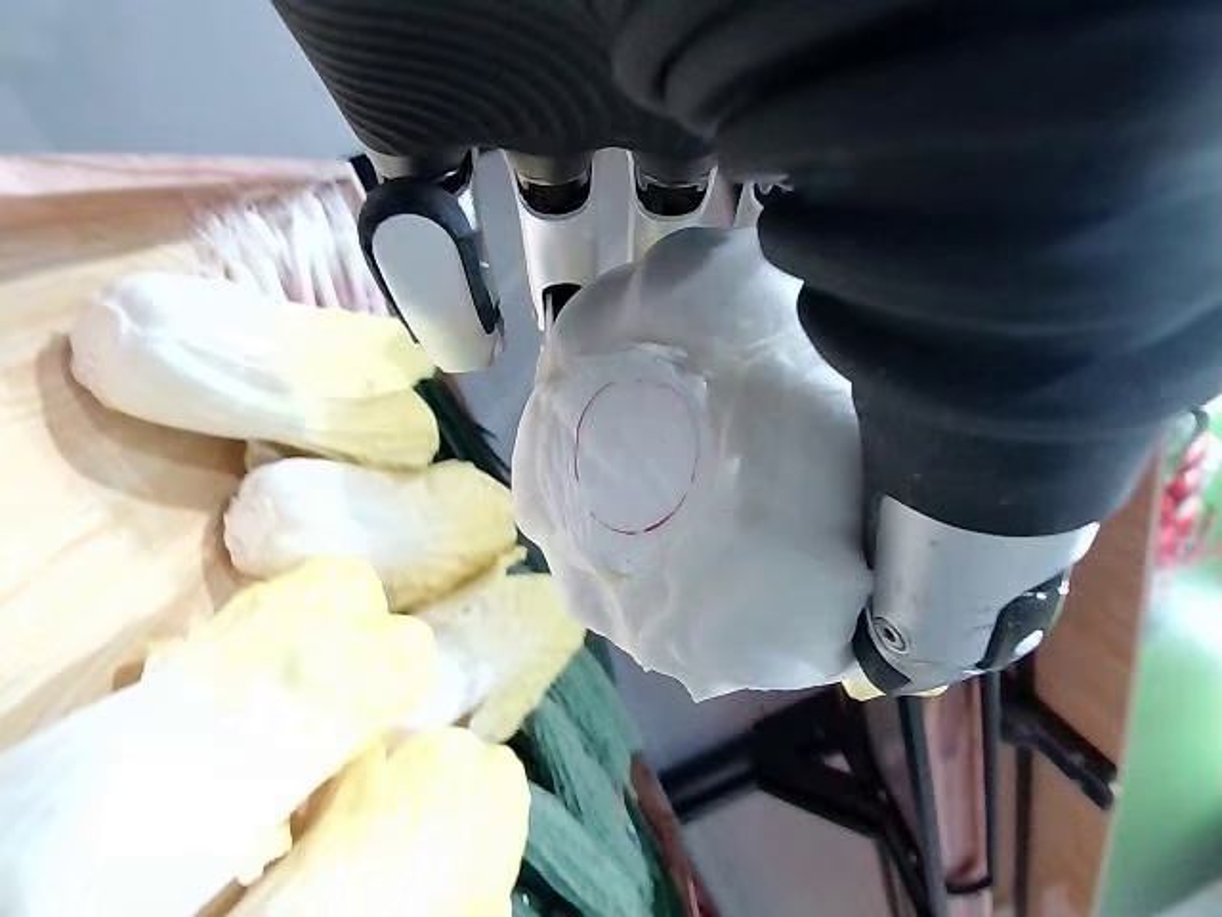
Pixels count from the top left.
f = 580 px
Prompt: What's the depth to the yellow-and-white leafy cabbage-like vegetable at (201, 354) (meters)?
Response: Approximately 0.250 m.

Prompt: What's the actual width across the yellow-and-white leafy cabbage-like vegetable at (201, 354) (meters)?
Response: It's about 0.069 m across.

